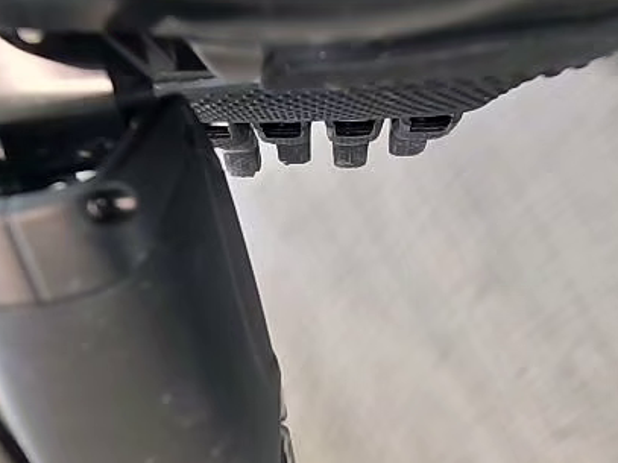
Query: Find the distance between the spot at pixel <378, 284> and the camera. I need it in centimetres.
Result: 70.4 centimetres or so.
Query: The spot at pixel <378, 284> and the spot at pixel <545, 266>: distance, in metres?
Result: Roughly 0.232 metres in a straight line.
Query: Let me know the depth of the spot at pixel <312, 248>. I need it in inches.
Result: The depth is 29.0 inches.
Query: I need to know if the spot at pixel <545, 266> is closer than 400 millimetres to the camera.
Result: no
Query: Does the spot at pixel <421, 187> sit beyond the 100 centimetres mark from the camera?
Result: no
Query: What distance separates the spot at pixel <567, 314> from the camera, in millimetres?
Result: It's roughly 595 millimetres from the lens.
